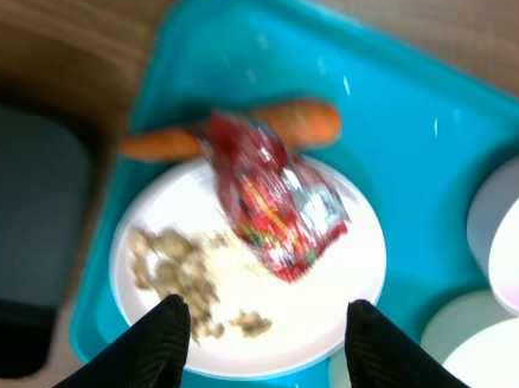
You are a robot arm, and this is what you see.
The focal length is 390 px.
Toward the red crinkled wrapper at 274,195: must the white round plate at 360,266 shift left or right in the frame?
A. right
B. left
B
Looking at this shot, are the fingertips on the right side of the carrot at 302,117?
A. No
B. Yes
A
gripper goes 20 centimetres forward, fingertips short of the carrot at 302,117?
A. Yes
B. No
B
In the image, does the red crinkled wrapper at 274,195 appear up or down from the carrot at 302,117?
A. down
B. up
A
